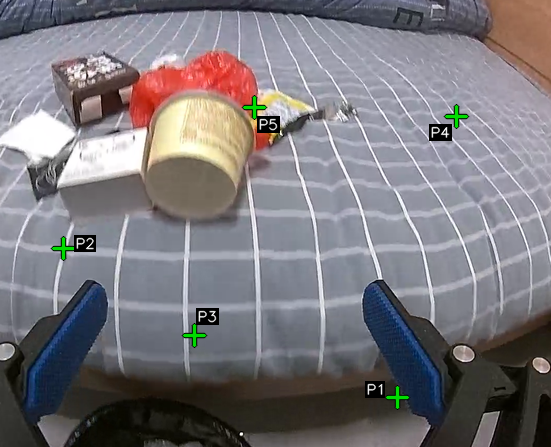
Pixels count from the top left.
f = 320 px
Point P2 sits 207 millimetres from the camera.
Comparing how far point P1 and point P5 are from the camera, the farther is point P1.
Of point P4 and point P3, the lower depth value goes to point P3.
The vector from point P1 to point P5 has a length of 681 millimetres.
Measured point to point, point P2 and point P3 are 121 millimetres apart.
